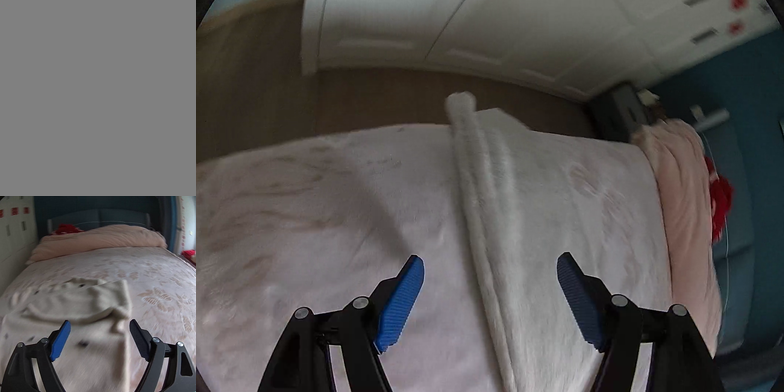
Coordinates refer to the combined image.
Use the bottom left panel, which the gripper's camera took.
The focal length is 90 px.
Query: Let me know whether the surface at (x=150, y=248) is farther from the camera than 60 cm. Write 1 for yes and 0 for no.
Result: 1
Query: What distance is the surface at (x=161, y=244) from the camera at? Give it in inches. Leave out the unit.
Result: 37.4
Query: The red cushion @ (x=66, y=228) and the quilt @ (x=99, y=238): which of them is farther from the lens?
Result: red cushion
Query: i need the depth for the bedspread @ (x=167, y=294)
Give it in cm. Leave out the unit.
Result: 31.9
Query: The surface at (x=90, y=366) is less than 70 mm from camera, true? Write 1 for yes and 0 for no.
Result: 0
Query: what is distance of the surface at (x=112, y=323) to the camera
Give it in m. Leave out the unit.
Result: 0.252
